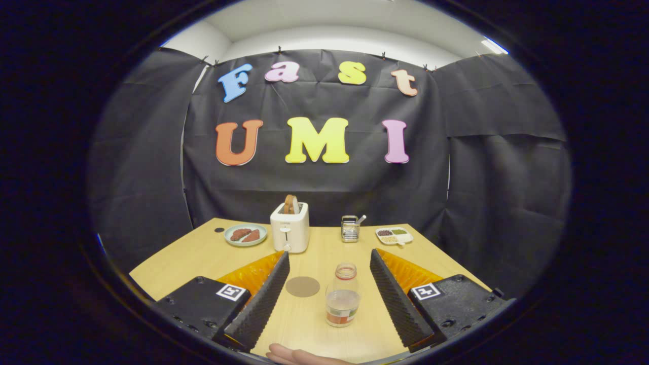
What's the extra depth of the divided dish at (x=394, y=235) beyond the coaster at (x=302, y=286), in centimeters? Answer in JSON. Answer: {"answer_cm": 31.5}
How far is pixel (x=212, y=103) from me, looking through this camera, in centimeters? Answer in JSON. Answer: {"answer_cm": 78.8}
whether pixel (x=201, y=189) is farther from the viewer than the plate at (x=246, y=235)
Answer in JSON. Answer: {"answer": true}
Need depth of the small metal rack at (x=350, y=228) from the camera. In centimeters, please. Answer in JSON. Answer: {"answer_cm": 64.7}
